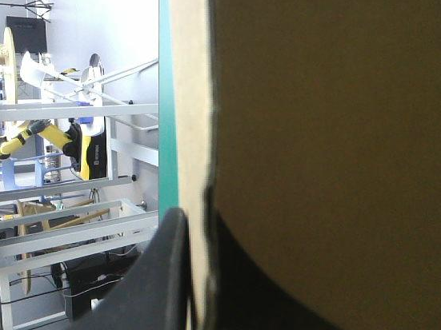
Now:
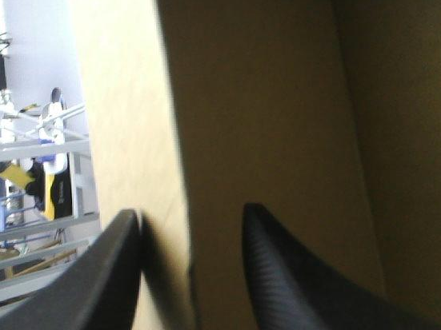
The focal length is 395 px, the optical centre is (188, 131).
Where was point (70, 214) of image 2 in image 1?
[105, 176]
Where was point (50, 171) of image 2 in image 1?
[87, 133]
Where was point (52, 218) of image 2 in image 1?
[87, 178]
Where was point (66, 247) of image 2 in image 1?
[99, 206]
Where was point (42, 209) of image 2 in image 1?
[78, 169]
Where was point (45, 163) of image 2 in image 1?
[82, 125]
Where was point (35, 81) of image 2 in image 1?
[75, 45]
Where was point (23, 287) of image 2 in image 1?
[59, 239]
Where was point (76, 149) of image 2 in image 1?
[113, 113]
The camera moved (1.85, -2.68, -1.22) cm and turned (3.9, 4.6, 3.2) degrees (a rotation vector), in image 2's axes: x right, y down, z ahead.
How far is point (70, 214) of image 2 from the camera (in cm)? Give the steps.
In image 1: (105, 176)
Lens distortion: small
Corrected for the turn = (105, 176) rotated by (-3.9, -4.6, -3.2) degrees = (74, 210)
Disparity in x = 74 − 70 = 4 px, too small to triangulate
Estimated depth ≈ 316.8 cm
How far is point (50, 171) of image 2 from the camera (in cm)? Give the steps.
In image 1: (87, 133)
Lens distortion: small
Corrected for the turn = (87, 133) rotated by (-3.9, -4.6, -3.2) degrees = (53, 167)
Disparity in y = 167 − 171 = -4 px, too small to triangulate
Estimated depth ≈ 238.0 cm
